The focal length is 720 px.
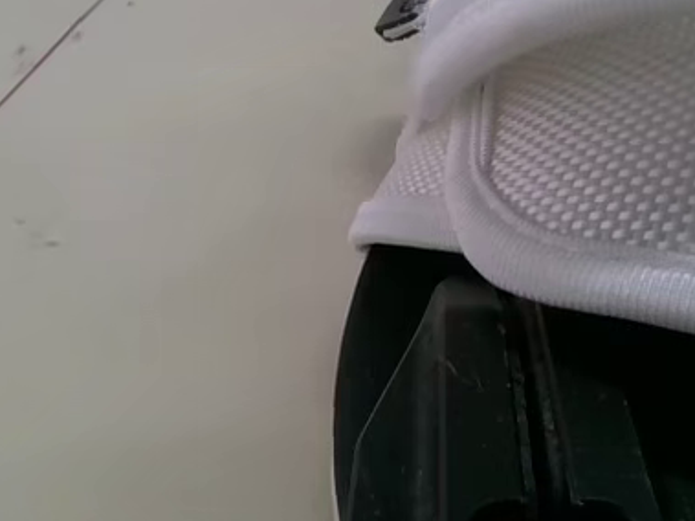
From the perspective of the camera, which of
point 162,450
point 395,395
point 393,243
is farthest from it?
point 162,450

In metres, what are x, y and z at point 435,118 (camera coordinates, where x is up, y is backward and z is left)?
(0.017, -0.086, -0.011)

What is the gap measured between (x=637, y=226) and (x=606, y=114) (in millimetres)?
13

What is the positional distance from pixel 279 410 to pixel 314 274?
3.0cm

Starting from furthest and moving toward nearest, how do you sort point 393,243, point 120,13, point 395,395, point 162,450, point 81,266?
point 120,13, point 81,266, point 162,450, point 393,243, point 395,395

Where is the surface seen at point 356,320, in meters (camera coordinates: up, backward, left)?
(-0.008, -0.103, -0.002)

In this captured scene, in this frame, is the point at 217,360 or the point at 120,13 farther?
the point at 120,13

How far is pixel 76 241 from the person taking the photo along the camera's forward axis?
0.178m

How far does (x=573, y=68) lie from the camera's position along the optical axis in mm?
73

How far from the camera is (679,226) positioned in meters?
0.060

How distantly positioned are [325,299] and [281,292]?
0.010m

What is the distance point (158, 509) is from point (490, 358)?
0.246ft

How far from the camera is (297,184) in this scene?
0.547 ft

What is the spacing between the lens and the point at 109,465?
129 millimetres

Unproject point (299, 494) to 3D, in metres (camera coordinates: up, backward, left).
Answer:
(-0.035, -0.113, 0.007)

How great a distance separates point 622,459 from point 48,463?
0.108m

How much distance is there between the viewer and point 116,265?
0.545 ft

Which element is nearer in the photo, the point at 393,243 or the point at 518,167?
the point at 518,167

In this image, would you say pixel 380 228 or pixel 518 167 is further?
pixel 380 228

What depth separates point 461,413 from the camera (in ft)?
0.196

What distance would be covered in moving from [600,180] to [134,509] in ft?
0.302

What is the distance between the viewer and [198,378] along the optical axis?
0.136 meters

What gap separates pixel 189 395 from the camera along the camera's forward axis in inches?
5.26
